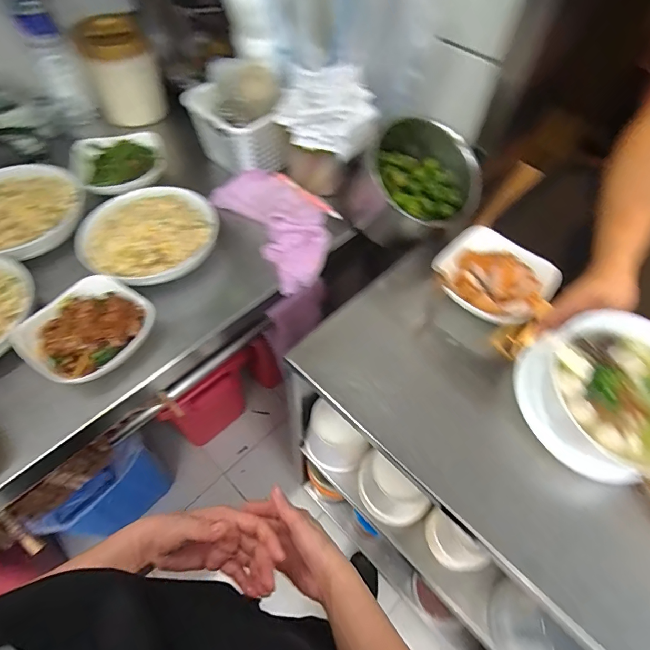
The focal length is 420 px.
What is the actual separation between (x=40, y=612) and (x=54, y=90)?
92.9cm

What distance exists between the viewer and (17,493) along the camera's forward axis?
499 mm

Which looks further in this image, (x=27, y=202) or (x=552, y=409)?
(x=27, y=202)

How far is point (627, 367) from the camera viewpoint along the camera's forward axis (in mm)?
502

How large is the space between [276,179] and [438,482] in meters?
0.573

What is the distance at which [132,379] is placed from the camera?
0.560 meters

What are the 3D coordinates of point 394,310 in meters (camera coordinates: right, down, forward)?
(0.105, -0.022, 0.632)

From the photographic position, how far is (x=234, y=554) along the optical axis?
1.418 feet

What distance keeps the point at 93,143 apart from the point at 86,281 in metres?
0.345

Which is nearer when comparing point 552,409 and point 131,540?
point 131,540

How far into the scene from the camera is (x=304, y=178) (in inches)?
30.11

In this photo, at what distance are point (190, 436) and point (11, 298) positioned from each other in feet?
2.744

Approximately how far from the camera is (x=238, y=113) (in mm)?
714

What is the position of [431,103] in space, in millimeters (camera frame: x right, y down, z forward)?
(172, -356, 673)

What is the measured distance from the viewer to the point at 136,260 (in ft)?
2.031

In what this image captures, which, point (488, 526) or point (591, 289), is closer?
point (488, 526)

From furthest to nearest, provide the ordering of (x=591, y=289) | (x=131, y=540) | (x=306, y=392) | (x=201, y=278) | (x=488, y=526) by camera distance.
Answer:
(x=306, y=392), (x=201, y=278), (x=591, y=289), (x=488, y=526), (x=131, y=540)

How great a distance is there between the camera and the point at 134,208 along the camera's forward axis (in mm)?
657

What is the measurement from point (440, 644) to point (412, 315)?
94.0 cm

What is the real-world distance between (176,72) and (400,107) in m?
0.541

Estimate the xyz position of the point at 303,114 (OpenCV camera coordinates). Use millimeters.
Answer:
(-33, -321, 637)

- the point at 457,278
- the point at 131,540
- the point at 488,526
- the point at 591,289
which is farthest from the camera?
the point at 457,278

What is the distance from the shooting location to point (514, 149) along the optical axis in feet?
2.727
